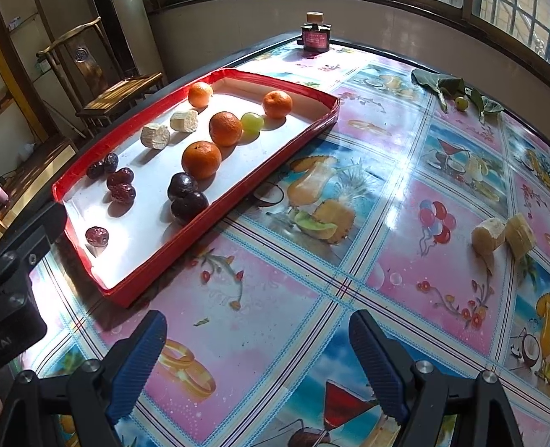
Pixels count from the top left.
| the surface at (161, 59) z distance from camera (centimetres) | 159.2 |
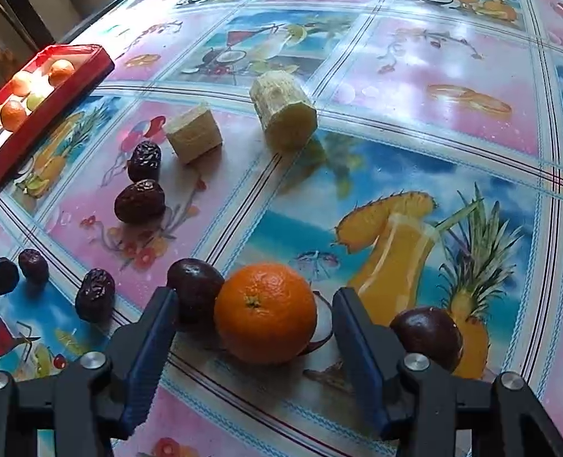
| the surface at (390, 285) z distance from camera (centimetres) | 13.2 |
